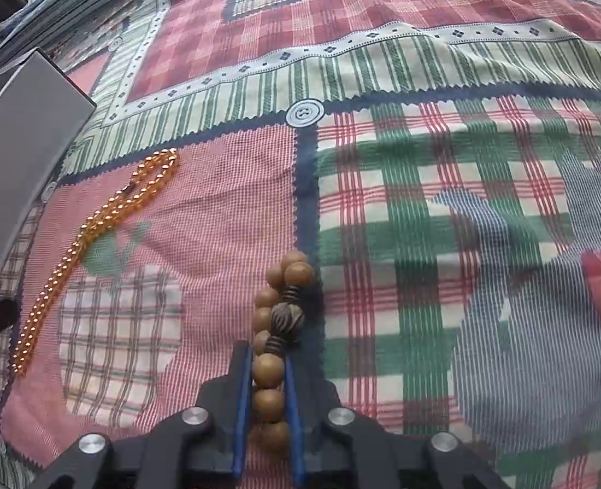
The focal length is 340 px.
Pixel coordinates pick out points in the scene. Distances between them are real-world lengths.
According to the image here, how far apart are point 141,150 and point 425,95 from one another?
0.200 m

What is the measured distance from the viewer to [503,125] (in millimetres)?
153

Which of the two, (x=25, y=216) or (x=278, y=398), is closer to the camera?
(x=278, y=398)

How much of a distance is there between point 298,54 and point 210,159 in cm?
10.4

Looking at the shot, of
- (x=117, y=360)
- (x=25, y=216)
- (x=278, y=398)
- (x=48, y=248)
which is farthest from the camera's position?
(x=25, y=216)

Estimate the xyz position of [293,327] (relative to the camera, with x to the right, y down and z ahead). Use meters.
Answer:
(-0.002, 0.032, 0.126)

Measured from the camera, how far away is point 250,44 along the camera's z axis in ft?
0.798

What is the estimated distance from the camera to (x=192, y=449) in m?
0.065

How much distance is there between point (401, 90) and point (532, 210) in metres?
0.101

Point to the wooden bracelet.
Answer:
[287,277]

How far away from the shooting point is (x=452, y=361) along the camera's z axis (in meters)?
0.120

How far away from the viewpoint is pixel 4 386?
0.581 feet

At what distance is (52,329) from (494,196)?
28.6cm

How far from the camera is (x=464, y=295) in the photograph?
0.425 ft

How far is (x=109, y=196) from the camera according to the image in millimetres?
218

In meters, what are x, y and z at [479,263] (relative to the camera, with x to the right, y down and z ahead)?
(0.079, 0.007, 0.132)

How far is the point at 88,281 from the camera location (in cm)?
19.1
